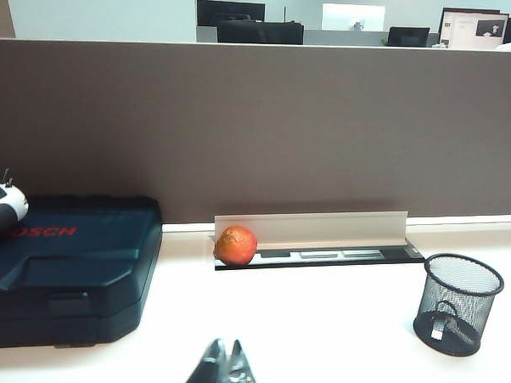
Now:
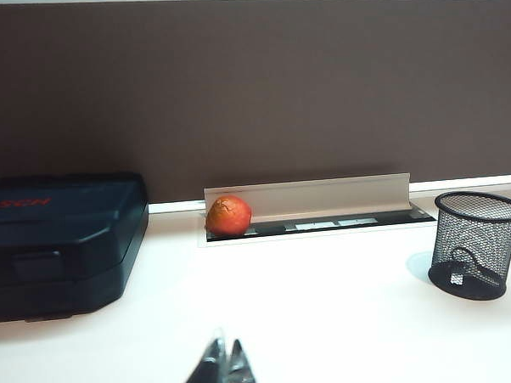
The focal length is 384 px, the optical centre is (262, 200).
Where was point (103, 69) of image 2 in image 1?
[127, 103]
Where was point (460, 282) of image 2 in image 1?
[440, 337]
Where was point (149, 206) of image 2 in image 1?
[163, 226]
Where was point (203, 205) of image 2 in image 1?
[213, 228]
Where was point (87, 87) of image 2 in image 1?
[112, 118]
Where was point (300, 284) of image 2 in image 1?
[298, 325]
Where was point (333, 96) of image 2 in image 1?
[341, 136]
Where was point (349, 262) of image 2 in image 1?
[343, 304]
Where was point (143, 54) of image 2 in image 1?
[165, 92]
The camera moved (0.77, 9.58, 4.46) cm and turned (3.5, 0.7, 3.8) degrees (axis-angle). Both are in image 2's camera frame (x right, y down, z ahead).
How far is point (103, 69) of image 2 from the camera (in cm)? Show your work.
In image 1: (127, 103)
Lens distortion: small
Corrected for the turn = (127, 103) rotated by (-3.5, -0.7, -3.8) degrees = (118, 136)
Shift in y = 136 − 69 = 67 px
Pixels from centre = 136 − 200 = -64 px
Depth = (focal length × move down − pixels from centre × move ahead) ÷ shift = (384 × 9.58 − (-64) × 4.46) ÷ 67 = (3678.72 − (-285.44)) ÷ 67 = 3964.16 ÷ 67 = 59.2 cm
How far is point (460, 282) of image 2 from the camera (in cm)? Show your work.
In image 1: (440, 337)
Lens distortion: small
Corrected for the turn = (440, 337) rotated by (-3.5, -0.7, -3.8) degrees = (448, 351)
Shift in y = 351 − 282 = 69 px
Pixels from centre = 351 − 200 = 151 px
Depth = (focal length × move down − pixels from centre × move ahead) ÷ shift = (384 × 9.58 − 151 × 4.46) ÷ 69 = (3678.72 − 673.46) ÷ 69 = 3005.26 ÷ 69 = 43.6 cm
